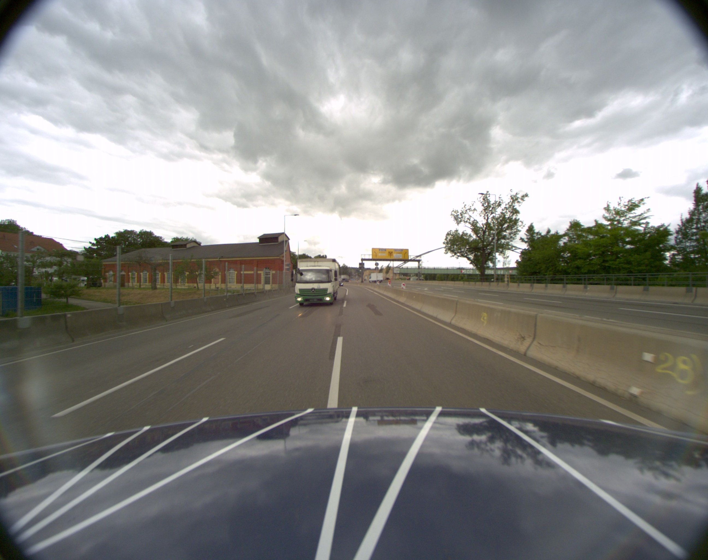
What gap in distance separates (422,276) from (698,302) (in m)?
49.5

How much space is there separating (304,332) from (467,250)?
163 ft

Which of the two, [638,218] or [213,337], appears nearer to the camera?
[213,337]

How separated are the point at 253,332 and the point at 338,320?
344 cm

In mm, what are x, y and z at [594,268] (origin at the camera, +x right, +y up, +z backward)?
(20575, 1267, -21427)

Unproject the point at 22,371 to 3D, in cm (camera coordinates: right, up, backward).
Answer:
(-680, -181, -509)

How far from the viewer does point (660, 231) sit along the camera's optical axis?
18.0 metres

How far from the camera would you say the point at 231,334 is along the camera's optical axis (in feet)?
26.8

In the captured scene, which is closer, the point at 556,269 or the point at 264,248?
the point at 556,269

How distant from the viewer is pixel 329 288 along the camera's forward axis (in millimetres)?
15149

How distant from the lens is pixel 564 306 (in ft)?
43.0

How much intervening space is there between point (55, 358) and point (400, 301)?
583 inches

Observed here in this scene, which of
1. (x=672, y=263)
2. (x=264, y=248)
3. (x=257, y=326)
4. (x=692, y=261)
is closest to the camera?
(x=257, y=326)

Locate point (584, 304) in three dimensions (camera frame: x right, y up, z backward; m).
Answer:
(12.72, -1.18, -13.77)

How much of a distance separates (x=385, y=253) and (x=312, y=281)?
44409 millimetres

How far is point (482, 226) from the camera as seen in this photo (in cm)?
4354

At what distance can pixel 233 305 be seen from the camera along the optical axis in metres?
16.6

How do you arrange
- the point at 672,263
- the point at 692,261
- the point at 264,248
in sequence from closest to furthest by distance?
the point at 692,261, the point at 672,263, the point at 264,248

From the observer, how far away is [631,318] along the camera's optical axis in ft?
30.1

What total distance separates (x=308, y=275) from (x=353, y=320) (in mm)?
7130

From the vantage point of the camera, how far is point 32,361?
19.0 feet

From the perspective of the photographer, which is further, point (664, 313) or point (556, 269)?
point (556, 269)

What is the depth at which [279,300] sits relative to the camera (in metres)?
22.0
